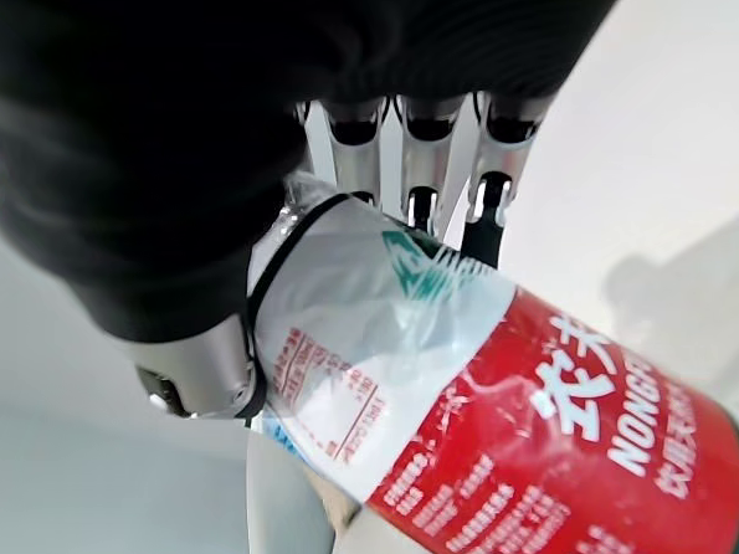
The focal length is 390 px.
How far off is the spot at <501, 404> from whoever took this picture? (Unit: meters) Just the number. -> 0.076
Which has more distance from the camera: the spot at <348, 246> or the spot at <595, 27>? -> spot at <348, 246>
Depth reading at the spot at <293, 290>? (Unit: meters) Just the number. -> 0.085
Looking at this photo, what's the depth of the spot at <475, 385>? (Unit: meters) Just the number. -> 0.077
the depth at the spot at <625, 517>? (Unit: meters) Just the number. -> 0.071
is the spot at <431, 350> further away than 0.04 m from cam
Reply YES or NO. -> YES
